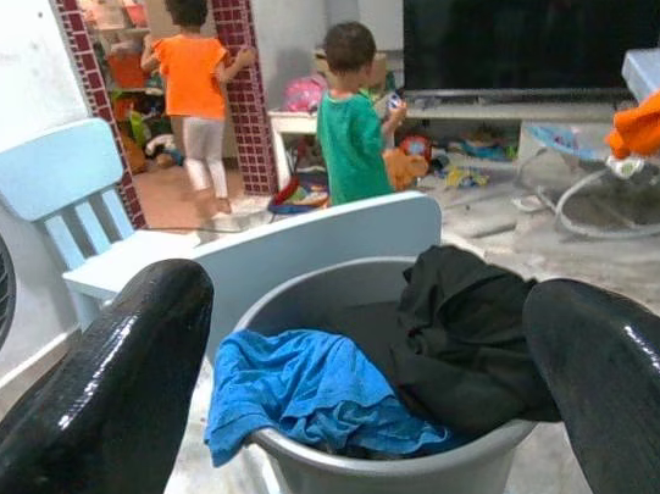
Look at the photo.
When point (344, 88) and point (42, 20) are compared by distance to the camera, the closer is point (42, 20).
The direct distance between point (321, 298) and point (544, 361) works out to 54.6 cm.
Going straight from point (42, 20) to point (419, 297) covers 128.6 cm.
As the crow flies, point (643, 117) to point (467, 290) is 34.2 cm.
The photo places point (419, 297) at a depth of 50.7 cm.
